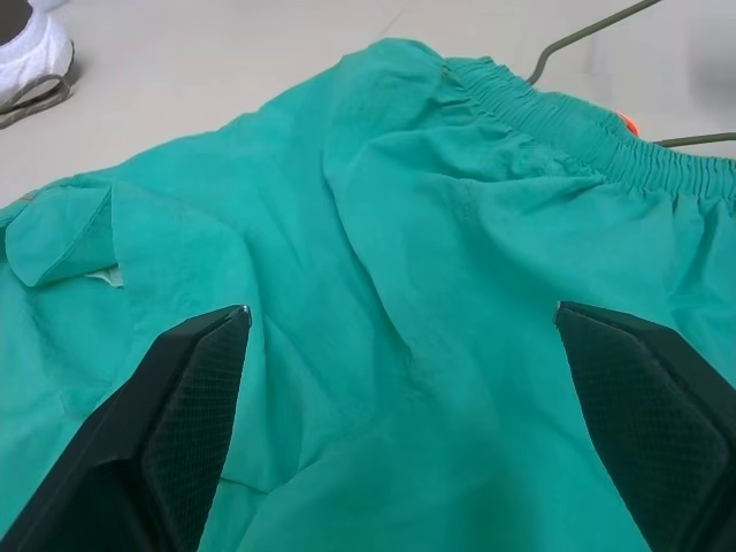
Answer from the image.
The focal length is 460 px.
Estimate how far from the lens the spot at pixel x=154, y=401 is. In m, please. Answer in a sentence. From the look of it, the spot at pixel x=154, y=401 is 0.064 meters from the camera.
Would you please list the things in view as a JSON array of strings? ["teal-green shorts", "black gripper fingers", "white object with a dark part", "dark cords", "small bit of an orange object", "pale surface"]
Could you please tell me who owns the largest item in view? I can't tell from the photo.
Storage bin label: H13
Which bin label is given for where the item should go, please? The item should go in the bin labelled H13.
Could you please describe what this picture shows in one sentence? A teal-green garment with an elastic waistband, which looks like a pair of shorts, lies on a pale surface between two black gripper fingers, with dark cords and a white object near the top edge.
